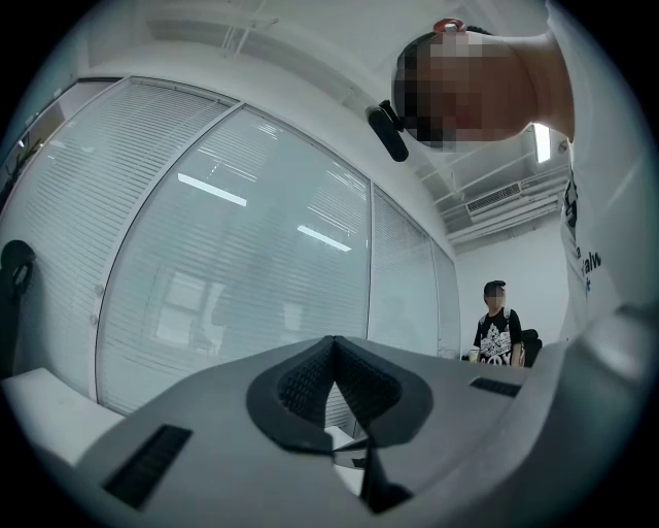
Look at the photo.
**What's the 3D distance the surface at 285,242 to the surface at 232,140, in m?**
Roughly 0.564 meters

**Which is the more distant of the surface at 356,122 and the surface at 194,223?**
The surface at 356,122

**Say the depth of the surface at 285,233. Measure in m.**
Roughly 0.608 meters

